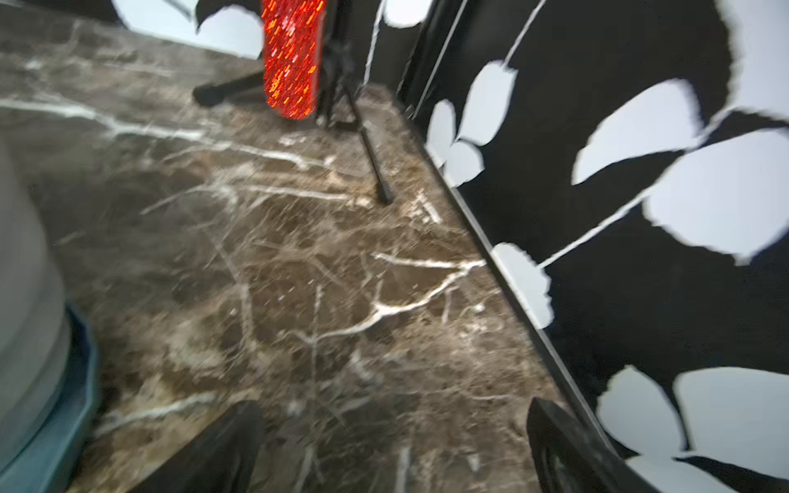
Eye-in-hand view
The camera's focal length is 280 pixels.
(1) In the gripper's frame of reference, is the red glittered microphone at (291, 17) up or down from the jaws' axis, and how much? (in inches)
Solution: Go 5.2 in up.
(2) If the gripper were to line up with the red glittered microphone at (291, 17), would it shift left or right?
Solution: Hmm, left.
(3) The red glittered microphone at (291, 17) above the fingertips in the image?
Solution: Yes.
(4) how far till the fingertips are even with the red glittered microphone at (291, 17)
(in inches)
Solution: 5.8 in.
